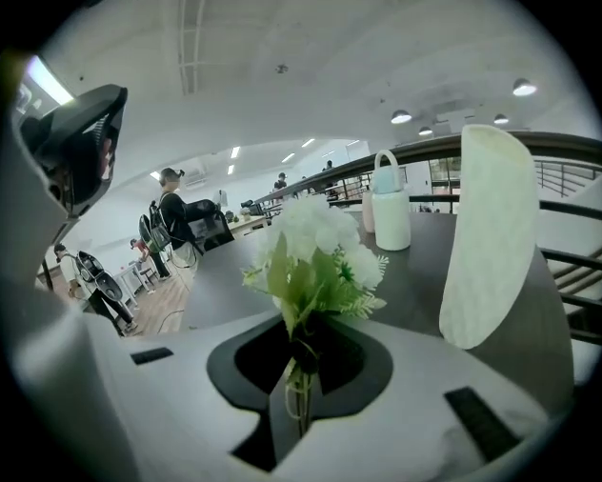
Q1. If I'm looking through this camera, how far away is pixel [227, 235]? (in meters)
A1. around 1.42 m

Q2. Tell me the distance between the camera and pixel [336, 106]. (in meters)
A2. around 3.00 m

Q3. From the camera's point of view, is pixel [211, 143] more than 1.6 m away? (yes/no)
A3. yes

Q4. Can you tell how far pixel [411, 125] is from the camera? (in meters)
A4. around 4.14 m

Q5. Give the 3D distance separating pixel [211, 143] and pixel [250, 122]. (in meters)
A5. around 0.87 m

Q6. Pixel [301, 135] — depth? (in meters)
A6. around 2.98 m

Q7. How far off is pixel [400, 136] from whoever took this picture? (in meters)
A7. around 4.63 m

Q8. I'd like to know the distance between pixel [301, 135] and pixel [400, 136]. (in meters)
A8. around 5.01 m

